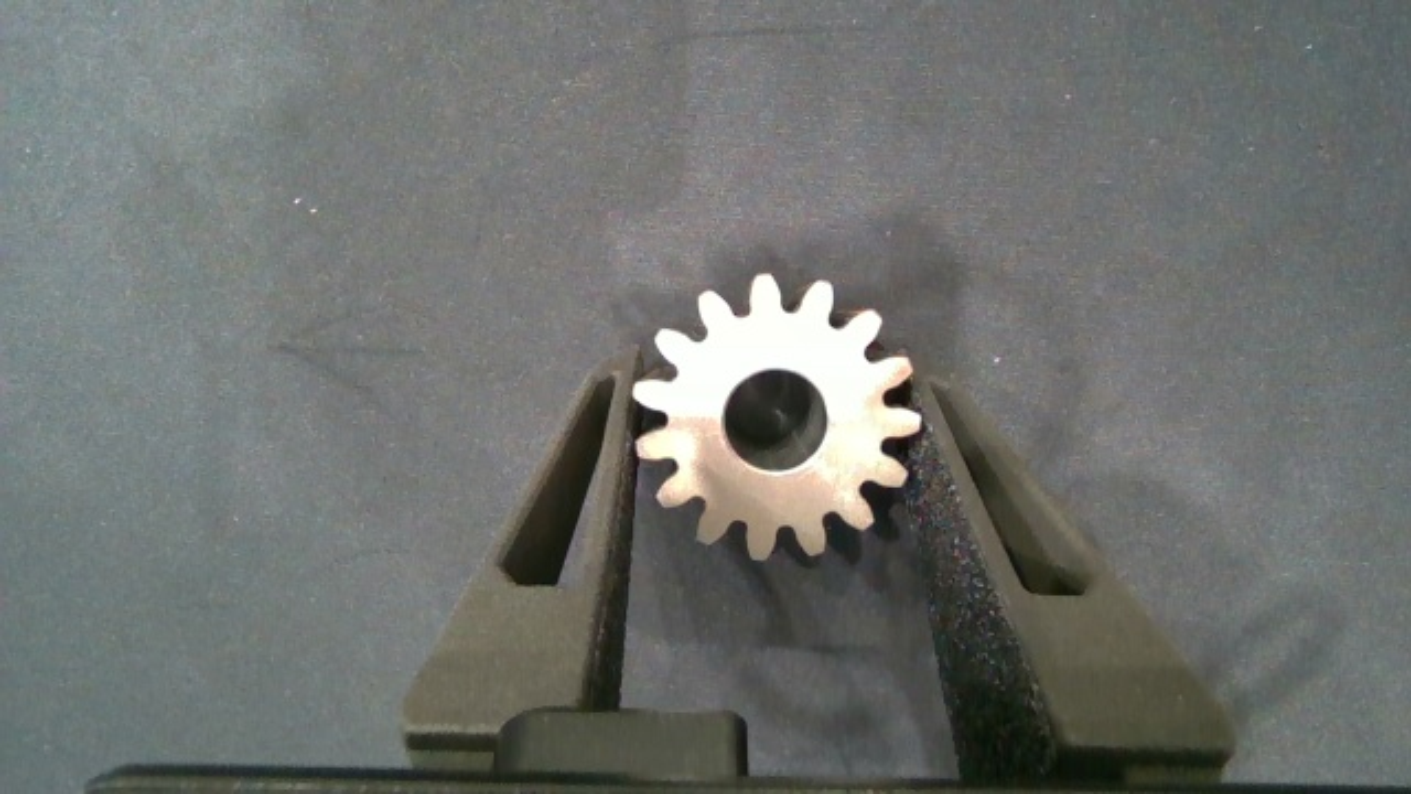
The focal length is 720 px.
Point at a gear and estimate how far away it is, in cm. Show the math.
Pixel: (752, 451)
Edge pixels: (765, 274), (786, 524)
Size in pixels = sqrt((786 - 765)^2 + (524 - 274)^2) = 251 px
Physical size: about 3.8 cm
Distance from the camera = focal length * physical size / size in pixels = 720 * 3.8 / 251 = 10.9 cm
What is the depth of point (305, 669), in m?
0.14
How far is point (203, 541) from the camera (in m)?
0.14
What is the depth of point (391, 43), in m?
0.12
